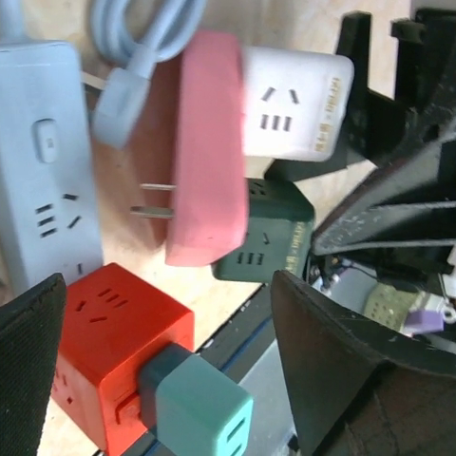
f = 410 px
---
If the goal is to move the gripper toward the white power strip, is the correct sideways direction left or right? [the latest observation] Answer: left
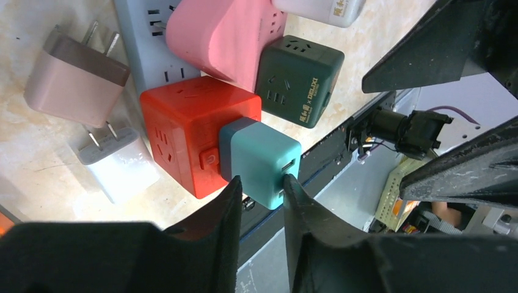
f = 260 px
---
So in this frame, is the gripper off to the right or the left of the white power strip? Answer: right
